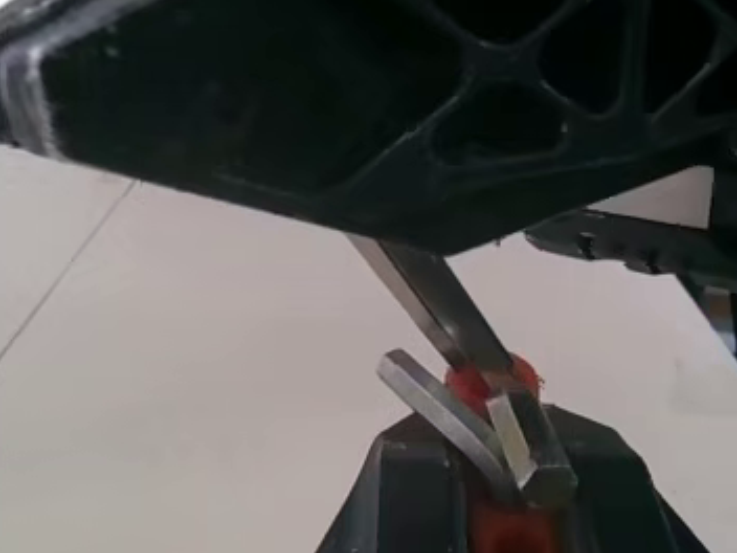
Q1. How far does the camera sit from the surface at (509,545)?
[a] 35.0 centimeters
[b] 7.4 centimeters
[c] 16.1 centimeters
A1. b

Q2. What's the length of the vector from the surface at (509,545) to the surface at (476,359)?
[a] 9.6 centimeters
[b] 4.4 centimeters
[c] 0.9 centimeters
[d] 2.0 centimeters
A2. d

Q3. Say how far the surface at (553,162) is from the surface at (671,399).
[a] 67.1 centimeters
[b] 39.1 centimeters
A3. b

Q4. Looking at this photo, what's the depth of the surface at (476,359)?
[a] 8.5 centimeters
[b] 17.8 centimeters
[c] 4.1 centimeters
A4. a

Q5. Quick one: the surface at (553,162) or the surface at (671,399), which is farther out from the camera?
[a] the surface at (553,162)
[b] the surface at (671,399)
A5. b

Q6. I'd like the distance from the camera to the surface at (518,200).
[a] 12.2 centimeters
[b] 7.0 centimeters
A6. b

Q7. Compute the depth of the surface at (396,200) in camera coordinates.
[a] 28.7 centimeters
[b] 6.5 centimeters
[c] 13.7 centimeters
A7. b

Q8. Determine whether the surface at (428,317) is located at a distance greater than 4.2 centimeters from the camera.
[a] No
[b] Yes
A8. b

